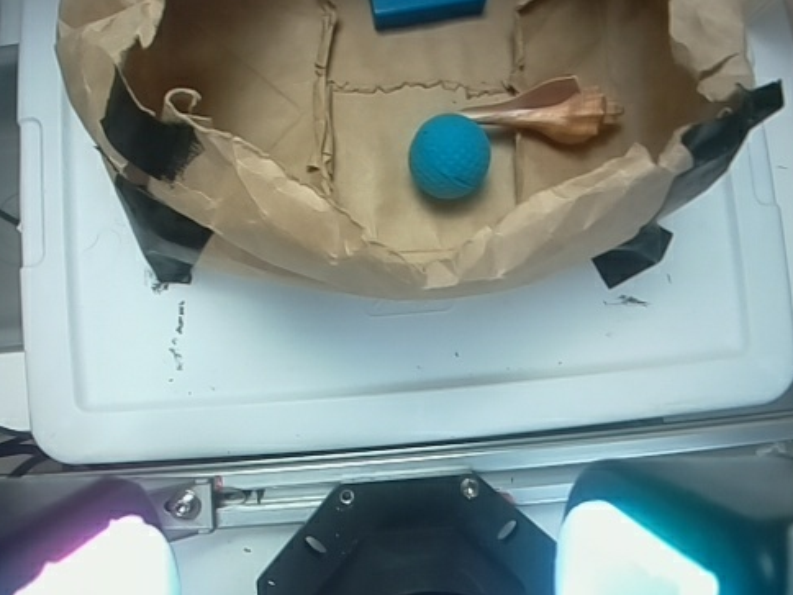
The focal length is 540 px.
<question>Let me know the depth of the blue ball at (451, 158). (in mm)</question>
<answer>Roughly 254 mm.</answer>
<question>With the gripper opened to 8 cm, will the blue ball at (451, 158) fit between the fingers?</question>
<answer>Yes.</answer>
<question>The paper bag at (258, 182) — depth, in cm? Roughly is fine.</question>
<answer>16 cm.</answer>
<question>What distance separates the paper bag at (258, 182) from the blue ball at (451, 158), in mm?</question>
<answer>Roughly 128 mm in a straight line.</answer>
